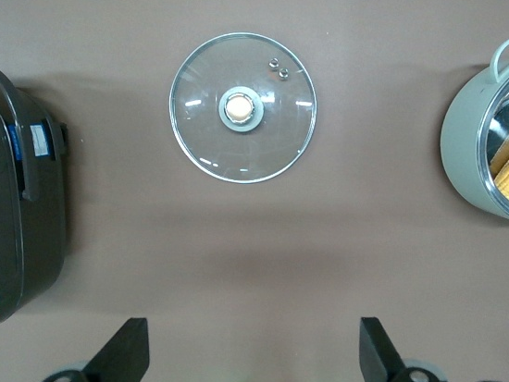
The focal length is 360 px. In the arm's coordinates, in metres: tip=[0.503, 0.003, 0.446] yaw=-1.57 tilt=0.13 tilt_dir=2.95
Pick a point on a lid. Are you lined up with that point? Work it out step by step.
Lid: at (242, 106)
Going straight down, the gripper lands at: (277, 170)
Gap right in the picture ≈ -0.050 m
Gap up in the picture ≈ 0.104 m
Picture right, in the arm's axes = (cos(yaw), sin(yaw)) = (cos(-1.57), sin(-1.57)) = (0.001, -1.000)
Picture up, in the arm's axes = (-sin(yaw), cos(yaw)) = (1.000, 0.001)
Move = gap right * picture right + gap up * picture up = -0.050 * (0.001, -1.000) + 0.104 * (1.000, 0.001) = (0.104, 0.050) m
Target = tip + move = (0.503, 0.003) + (0.104, 0.050) = (0.607, 0.053) m
Distance to move = sqrt(0.104^2 + 0.050^2) = 0.115 m
Lined up (within 0.02 m)? 0.115 >= 0.02, so no
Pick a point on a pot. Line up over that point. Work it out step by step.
Pot: at (469, 149)
Going straight down, the gripper lands at: (277, 170)
Gap right in the picture ≈ 0.265 m
Gap up in the picture ≈ 0.040 m
Picture right, in the arm's axes = (cos(yaw), sin(yaw)) = (cos(-1.57), sin(-1.57)) = (0.001, -1.000)
Picture up, in the arm's axes = (-sin(yaw), cos(yaw)) = (1.000, 0.001)
Move = gap right * picture right + gap up * picture up = 0.265 * (0.001, -1.000) + 0.040 * (1.000, 0.001) = (0.040, -0.265) m
Target = tip + move = (0.503, 0.003) + (0.040, -0.265) = (0.543, -0.262) m
Distance to move = sqrt(0.040^2 + (-0.265)^2) = 0.268 m
Already lined up (within 0.02 m)? 0.268 >= 0.02, so no
